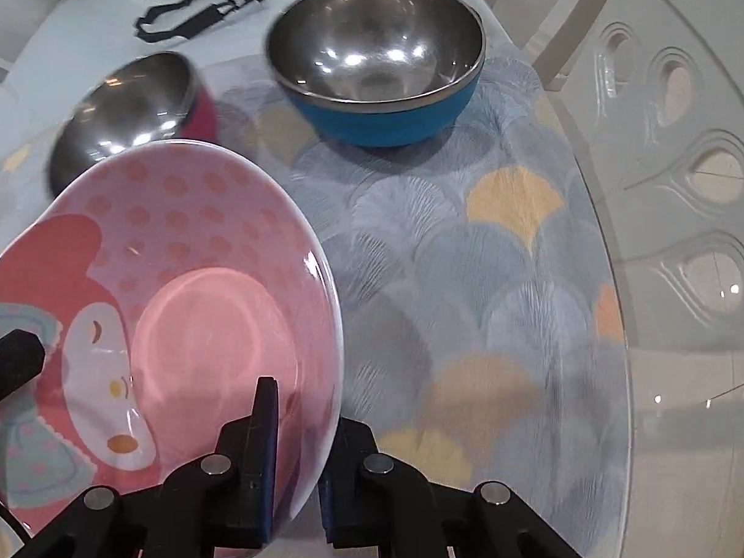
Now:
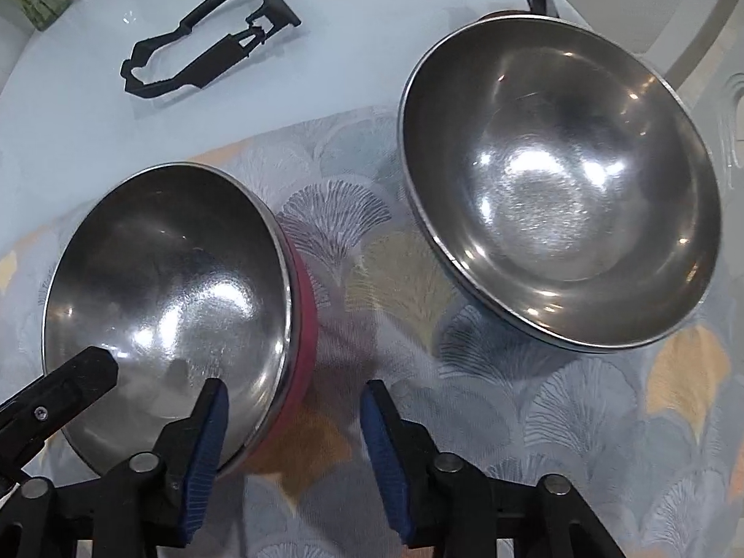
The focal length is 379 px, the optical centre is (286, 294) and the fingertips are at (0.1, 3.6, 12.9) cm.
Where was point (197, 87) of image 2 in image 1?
[185, 38]
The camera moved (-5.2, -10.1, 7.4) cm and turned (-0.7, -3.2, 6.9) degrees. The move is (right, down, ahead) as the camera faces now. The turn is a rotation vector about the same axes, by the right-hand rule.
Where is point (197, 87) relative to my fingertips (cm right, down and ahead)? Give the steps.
Match in image 1: (185, 38)
Lens distortion: too large to triangulate
Estimated depth ≈ 24.2 cm
Right of the camera ≈ -6.5 cm
Down from the camera ≈ -15.2 cm
Offset = (right, down, depth) - fingertips = (-6.5, -15.2, 24.2) - (0.1, 3.6, 12.9) = (-6.6, -18.8, 11.3) cm
Would the fingertips close on that exact spot? no
